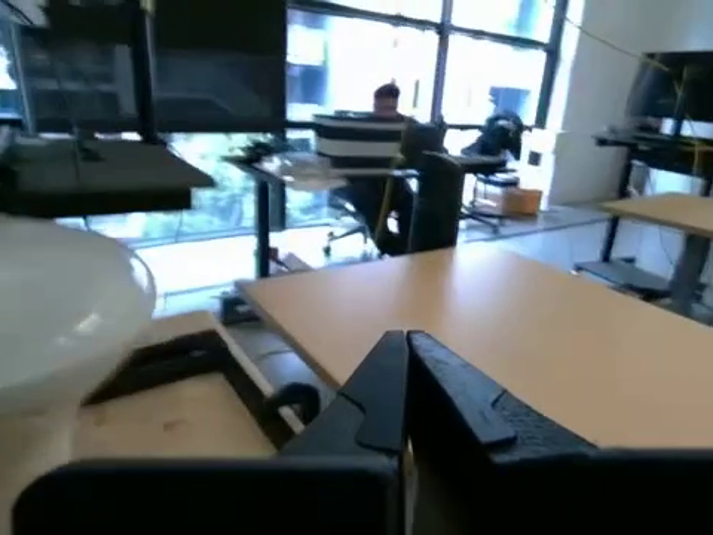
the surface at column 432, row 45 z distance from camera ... 3.6 m
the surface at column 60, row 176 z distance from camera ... 0.8 m
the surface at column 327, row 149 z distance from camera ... 2.2 m
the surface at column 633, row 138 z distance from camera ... 2.8 m
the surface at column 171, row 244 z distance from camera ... 3.1 m
